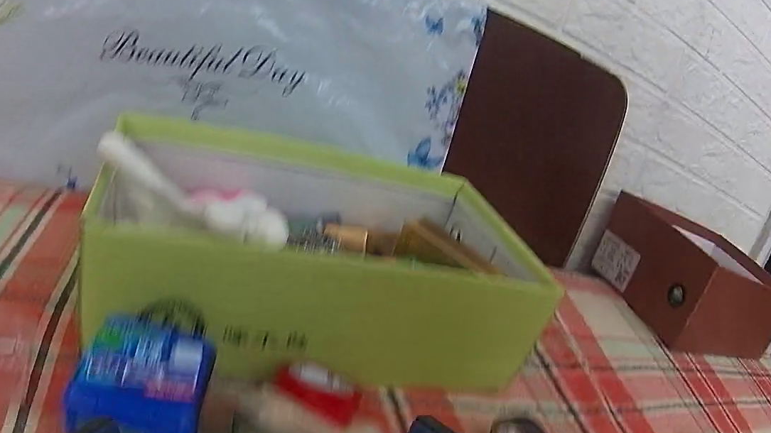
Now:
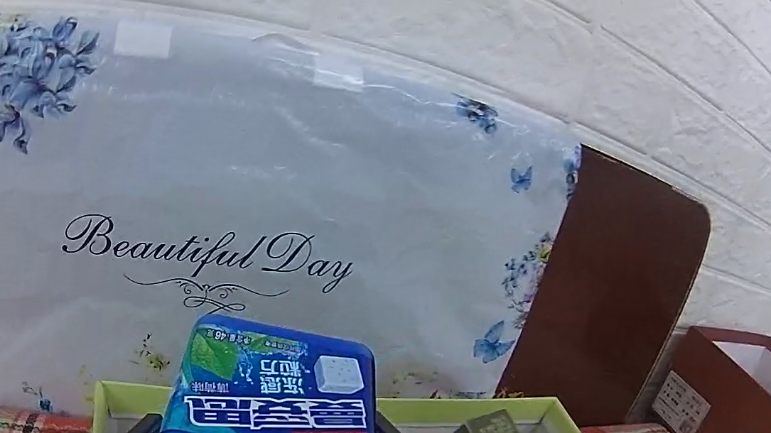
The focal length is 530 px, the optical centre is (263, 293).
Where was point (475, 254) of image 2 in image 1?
[401, 79]
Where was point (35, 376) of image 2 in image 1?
[68, 157]
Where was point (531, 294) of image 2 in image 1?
[453, 120]
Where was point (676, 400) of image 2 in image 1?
[611, 256]
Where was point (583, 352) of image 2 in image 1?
[510, 184]
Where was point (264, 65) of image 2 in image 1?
out of view
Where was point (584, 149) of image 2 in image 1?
[490, 12]
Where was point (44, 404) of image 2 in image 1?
[71, 183]
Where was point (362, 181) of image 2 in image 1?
[311, 17]
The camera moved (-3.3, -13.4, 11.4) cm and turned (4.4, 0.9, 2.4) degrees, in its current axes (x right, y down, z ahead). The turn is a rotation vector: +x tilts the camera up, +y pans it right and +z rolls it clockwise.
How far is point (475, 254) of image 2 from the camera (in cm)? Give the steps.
In image 1: (401, 79)
Lens distortion: too large to triangulate
Estimated depth: about 32.9 cm
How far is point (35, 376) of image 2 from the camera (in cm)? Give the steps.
In image 1: (68, 157)
Lens distortion: too large to triangulate
Estimated depth: about 32.9 cm
